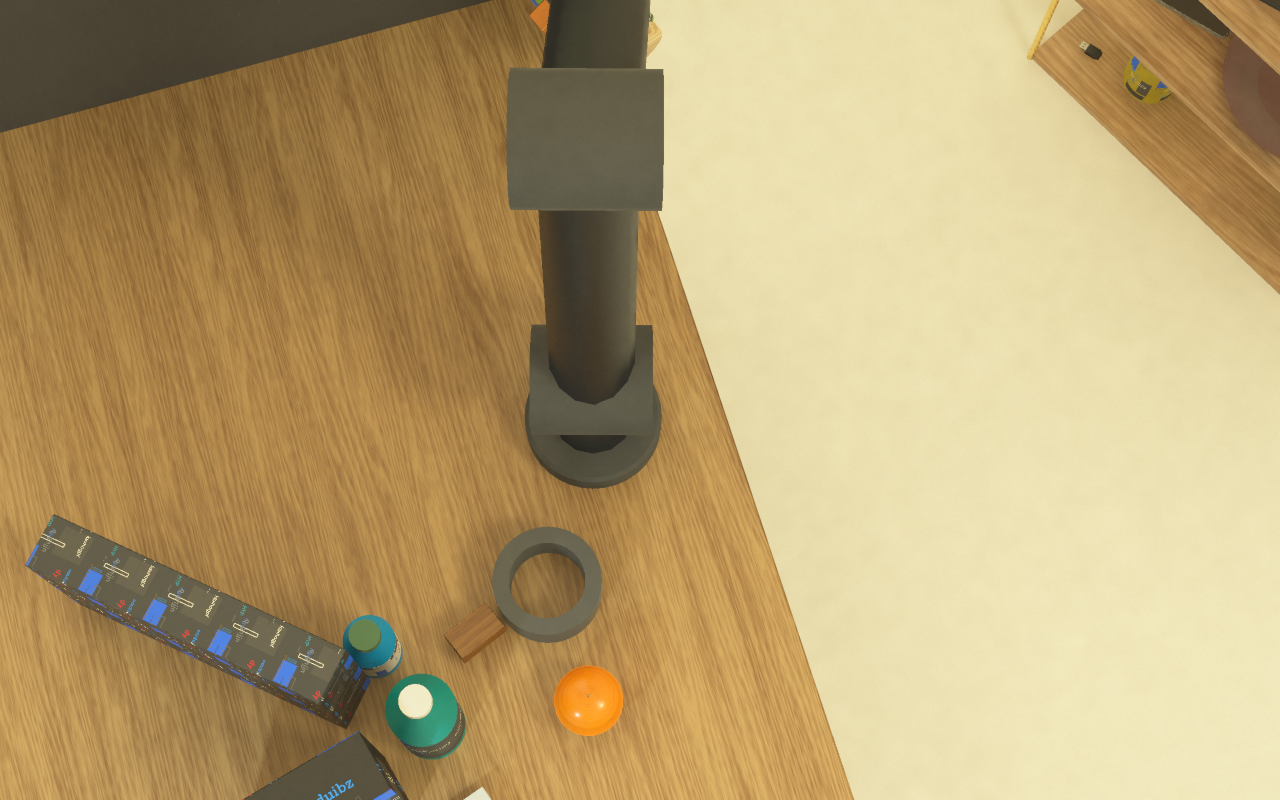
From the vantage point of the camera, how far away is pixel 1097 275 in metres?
2.982

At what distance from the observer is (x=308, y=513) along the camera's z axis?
2.010 metres

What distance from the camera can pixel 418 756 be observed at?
1934 mm

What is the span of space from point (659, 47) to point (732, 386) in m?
0.567

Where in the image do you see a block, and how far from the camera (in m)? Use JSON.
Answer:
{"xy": [475, 632], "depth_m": 1.946}

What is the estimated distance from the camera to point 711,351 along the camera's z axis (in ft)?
9.645

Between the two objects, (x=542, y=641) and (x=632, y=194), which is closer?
(x=632, y=194)

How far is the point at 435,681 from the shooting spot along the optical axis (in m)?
1.827

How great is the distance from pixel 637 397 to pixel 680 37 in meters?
1.370

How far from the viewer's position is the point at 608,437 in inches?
76.79

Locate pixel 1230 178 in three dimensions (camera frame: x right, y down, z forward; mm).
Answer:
(908, -341, 3016)

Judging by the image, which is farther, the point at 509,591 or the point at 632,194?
the point at 509,591

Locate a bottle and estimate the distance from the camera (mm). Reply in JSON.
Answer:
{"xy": [373, 645], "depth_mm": 1863}

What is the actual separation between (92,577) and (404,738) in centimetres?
32.1

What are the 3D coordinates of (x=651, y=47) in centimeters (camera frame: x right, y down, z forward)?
(1.2, -36.1, 200.9)

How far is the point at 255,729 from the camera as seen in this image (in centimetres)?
194.6

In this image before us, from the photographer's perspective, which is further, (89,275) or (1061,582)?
(1061,582)

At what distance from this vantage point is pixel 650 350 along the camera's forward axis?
184.9cm

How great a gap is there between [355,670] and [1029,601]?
1283 millimetres
